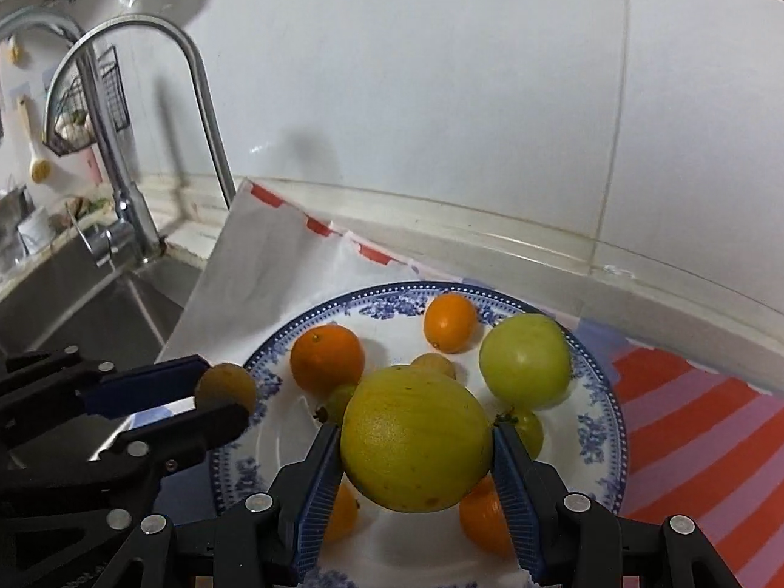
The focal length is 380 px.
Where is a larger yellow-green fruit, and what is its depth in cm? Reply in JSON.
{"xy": [416, 437], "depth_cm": 10.2}
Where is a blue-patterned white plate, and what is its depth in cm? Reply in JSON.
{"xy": [406, 582], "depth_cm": 12.9}
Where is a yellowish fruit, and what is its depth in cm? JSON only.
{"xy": [227, 382], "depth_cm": 14.0}
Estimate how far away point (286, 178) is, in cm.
31.6
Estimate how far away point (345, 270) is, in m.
0.275
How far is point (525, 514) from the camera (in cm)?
7.8
